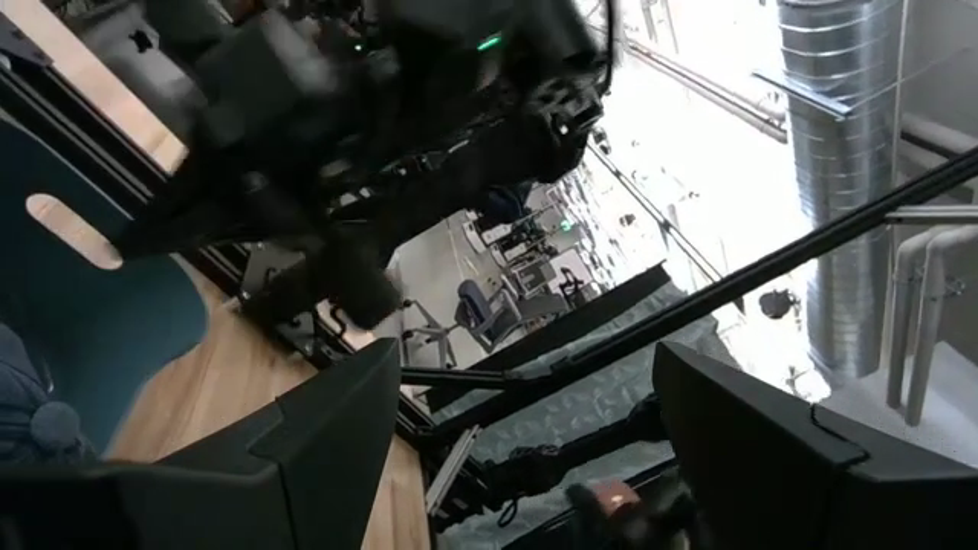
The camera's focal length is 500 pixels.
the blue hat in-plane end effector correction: 20cm to the left; 8cm down
